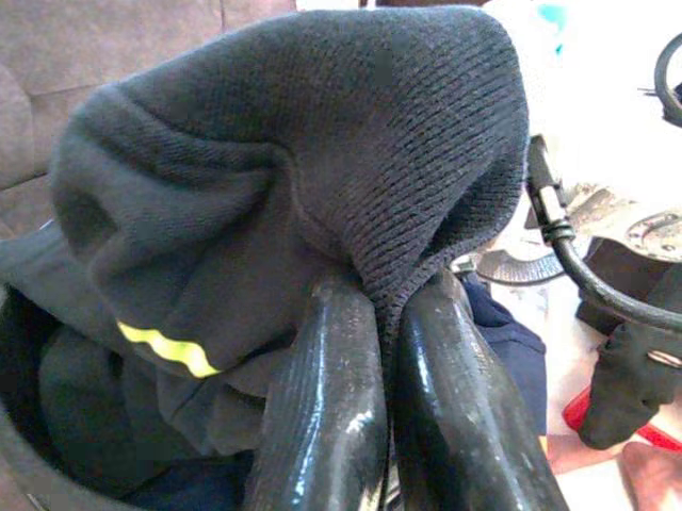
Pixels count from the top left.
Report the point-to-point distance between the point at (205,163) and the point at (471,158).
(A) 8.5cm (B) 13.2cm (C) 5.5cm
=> C
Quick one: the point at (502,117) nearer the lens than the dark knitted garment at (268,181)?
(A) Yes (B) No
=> A
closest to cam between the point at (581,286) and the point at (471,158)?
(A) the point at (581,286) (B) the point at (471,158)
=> B
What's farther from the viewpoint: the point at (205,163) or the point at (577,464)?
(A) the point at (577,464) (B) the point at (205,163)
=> A
